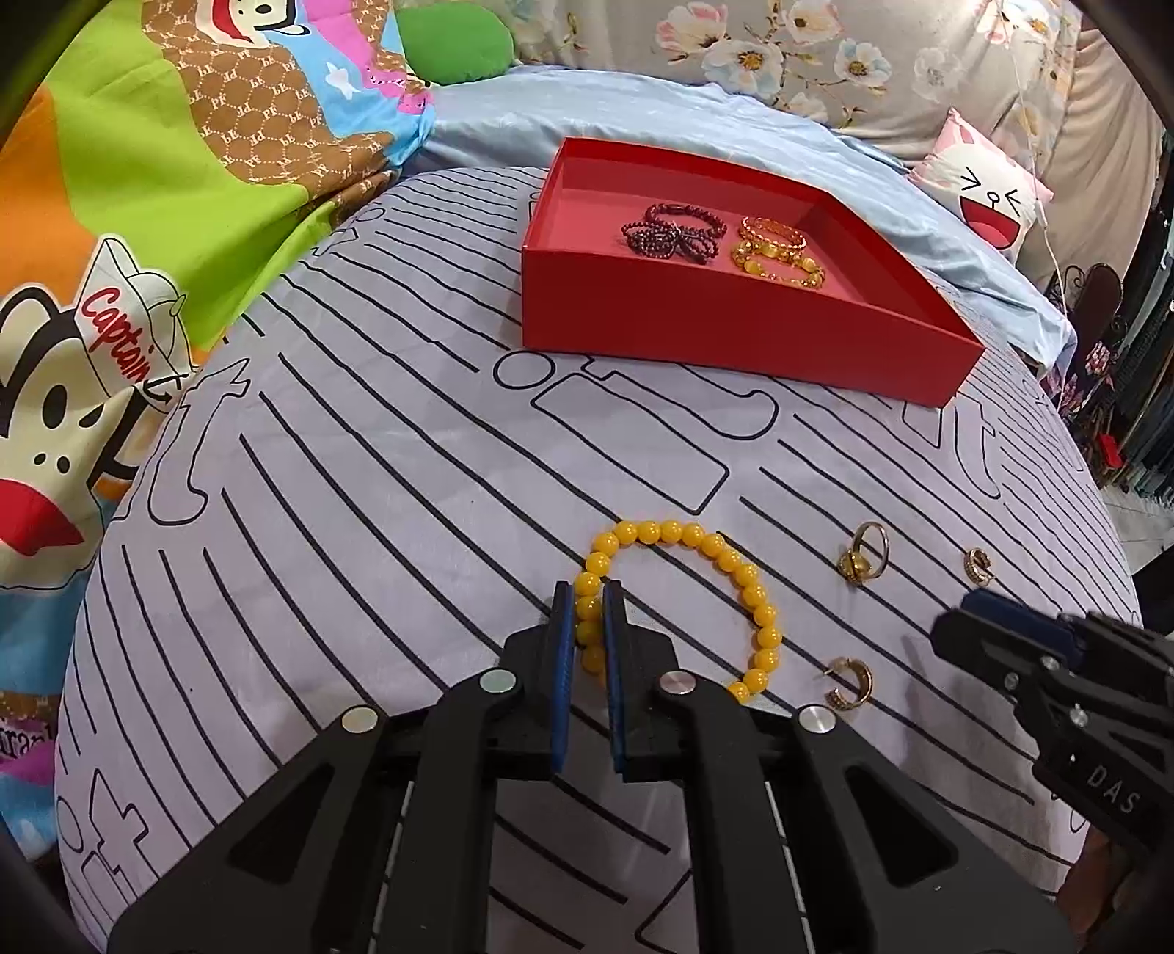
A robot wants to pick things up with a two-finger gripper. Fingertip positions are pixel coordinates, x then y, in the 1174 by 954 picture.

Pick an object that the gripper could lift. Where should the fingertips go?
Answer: [[844, 508], [892, 586]]

